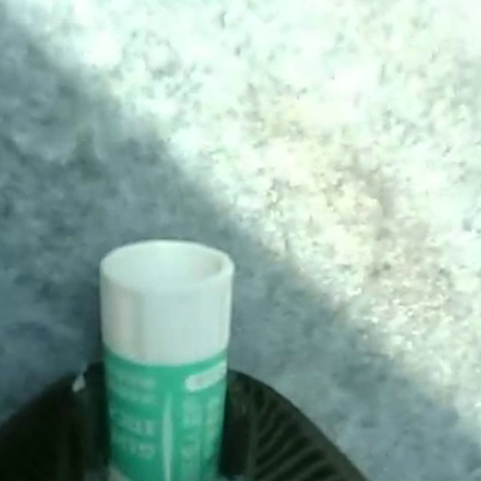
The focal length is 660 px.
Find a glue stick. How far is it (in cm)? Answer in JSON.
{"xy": [163, 289], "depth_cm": 9.9}
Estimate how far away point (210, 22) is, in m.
0.109
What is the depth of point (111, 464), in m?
0.114
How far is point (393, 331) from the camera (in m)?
0.127
